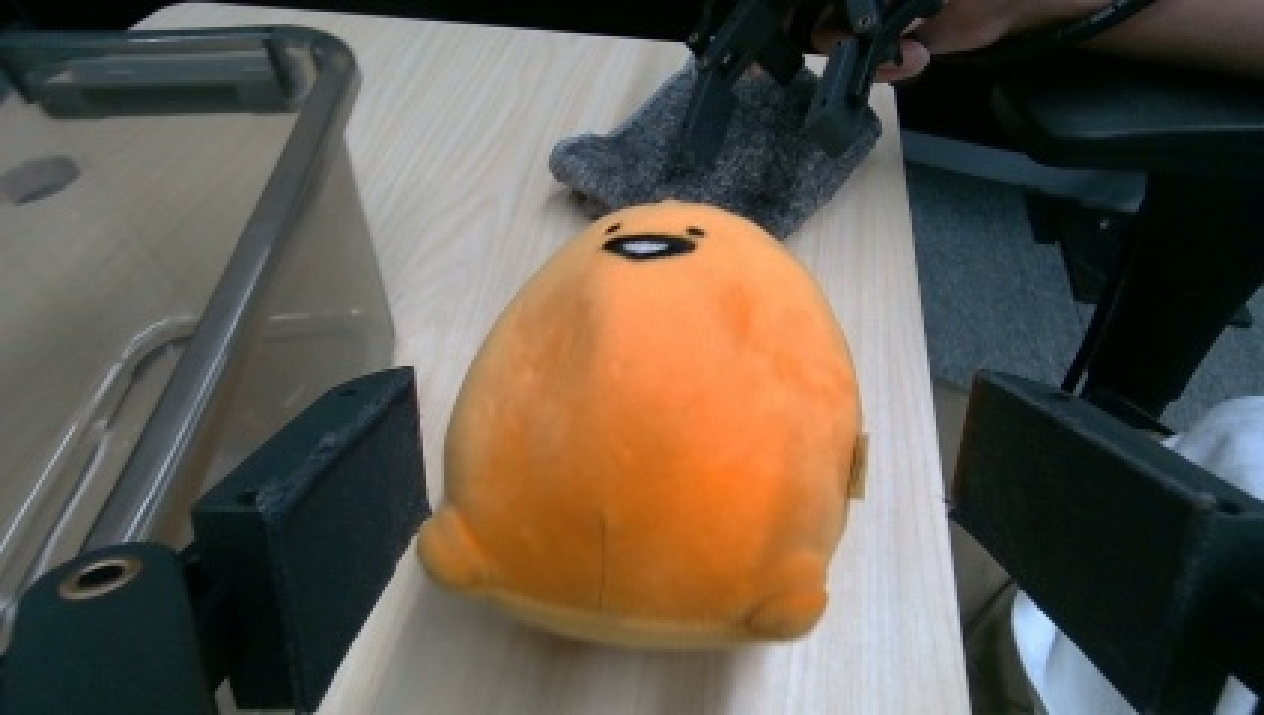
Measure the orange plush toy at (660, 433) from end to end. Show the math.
Real size ≈ 13.2 cm
Edge pixels: (601, 637), (725, 211)
Size in the image = √((725 − 601)² + (637 − 211)²) = 444 px
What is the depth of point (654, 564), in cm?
15.6
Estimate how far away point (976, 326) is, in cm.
120.2
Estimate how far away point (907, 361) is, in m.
0.30
